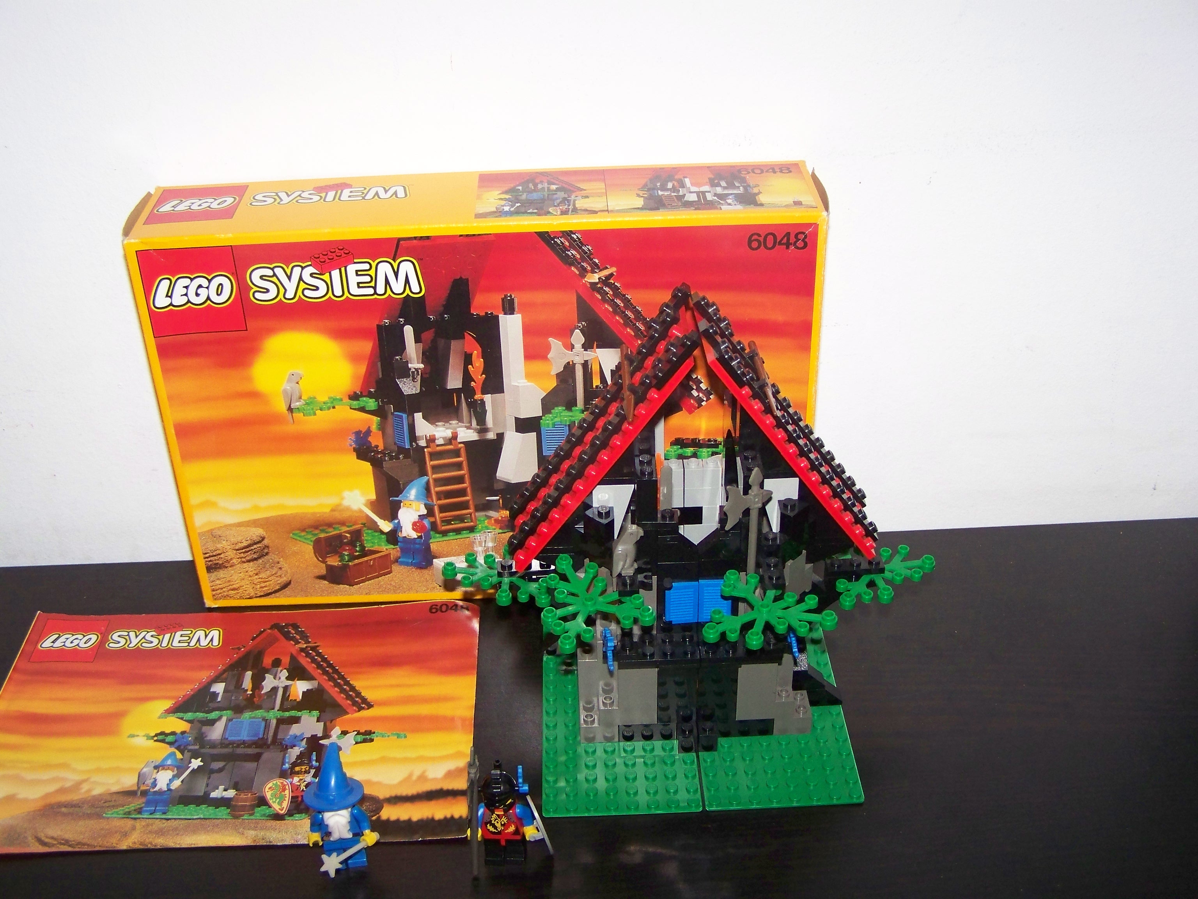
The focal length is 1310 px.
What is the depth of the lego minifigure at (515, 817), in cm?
48.1
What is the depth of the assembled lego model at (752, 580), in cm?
52.2
